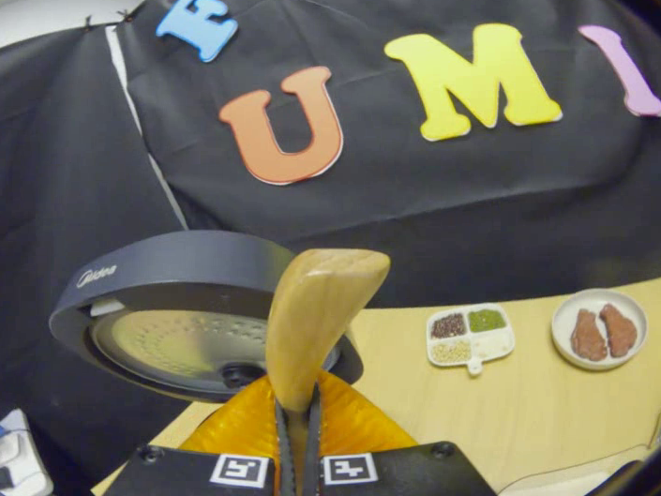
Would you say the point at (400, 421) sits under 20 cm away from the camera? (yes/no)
No
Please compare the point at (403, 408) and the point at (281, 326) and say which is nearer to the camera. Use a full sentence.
In this photo, of the point at (403, 408) and the point at (281, 326), the one closer to the camera is the point at (281, 326).
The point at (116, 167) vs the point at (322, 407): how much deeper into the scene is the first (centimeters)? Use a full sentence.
Behind the point at (322, 407), at a greater camera distance, sits the point at (116, 167), by 55.4 cm.
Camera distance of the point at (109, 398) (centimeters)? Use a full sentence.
From the lens, the point at (109, 398) is about 74.6 cm away.
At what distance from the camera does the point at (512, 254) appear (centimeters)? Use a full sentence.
Looking through the camera, the point at (512, 254) is about 62.9 cm away.
